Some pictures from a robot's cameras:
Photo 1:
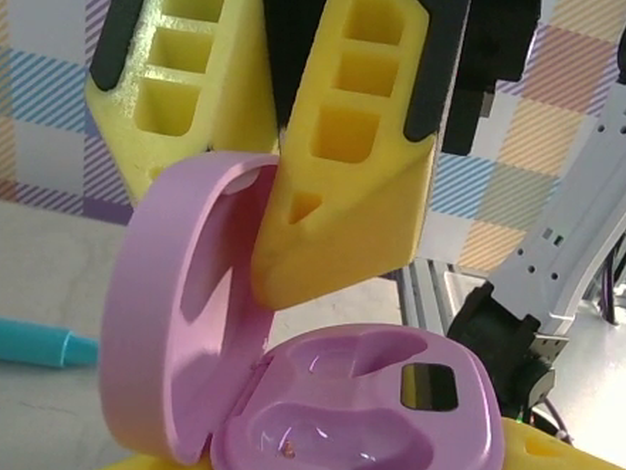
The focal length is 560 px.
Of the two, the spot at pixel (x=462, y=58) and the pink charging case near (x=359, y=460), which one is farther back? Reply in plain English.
Of the spot at pixel (x=462, y=58) and the pink charging case near (x=359, y=460), the one farther from the camera is the spot at pixel (x=462, y=58).
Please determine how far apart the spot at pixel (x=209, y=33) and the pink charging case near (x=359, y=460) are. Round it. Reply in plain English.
Straight-line distance, the spot at pixel (x=209, y=33) to the pink charging case near (x=359, y=460): 3 inches.
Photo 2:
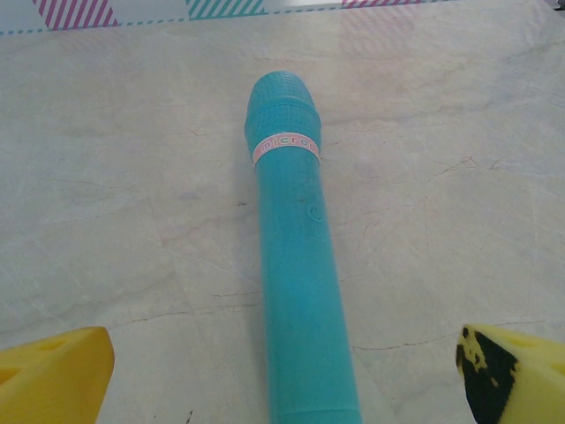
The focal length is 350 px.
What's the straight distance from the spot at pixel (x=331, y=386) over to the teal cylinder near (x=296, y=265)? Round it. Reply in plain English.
A straight line from the spot at pixel (x=331, y=386) to the teal cylinder near (x=296, y=265) would be 2 inches long.
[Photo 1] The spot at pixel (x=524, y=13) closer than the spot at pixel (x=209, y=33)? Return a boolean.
False
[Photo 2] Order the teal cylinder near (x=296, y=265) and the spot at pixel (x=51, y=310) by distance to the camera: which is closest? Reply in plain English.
Of the spot at pixel (x=51, y=310) and the teal cylinder near (x=296, y=265), the one nearer the lens is the teal cylinder near (x=296, y=265).
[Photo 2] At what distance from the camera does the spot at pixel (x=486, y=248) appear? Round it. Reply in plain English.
The depth of the spot at pixel (x=486, y=248) is 7 inches.
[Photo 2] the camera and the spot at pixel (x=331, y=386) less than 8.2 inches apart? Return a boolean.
True
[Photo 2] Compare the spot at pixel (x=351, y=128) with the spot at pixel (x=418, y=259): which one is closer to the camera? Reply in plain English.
Of the spot at pixel (x=351, y=128) and the spot at pixel (x=418, y=259), the lower depth value goes to the spot at pixel (x=418, y=259).
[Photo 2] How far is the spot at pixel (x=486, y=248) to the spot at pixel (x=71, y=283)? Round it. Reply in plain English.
The distance from the spot at pixel (x=486, y=248) to the spot at pixel (x=71, y=283) is 8 inches.
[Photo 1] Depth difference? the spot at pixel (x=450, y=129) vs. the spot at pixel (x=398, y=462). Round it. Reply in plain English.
From the viewpoint, the spot at pixel (x=450, y=129) is farther than the spot at pixel (x=398, y=462) by approximately 3 inches.
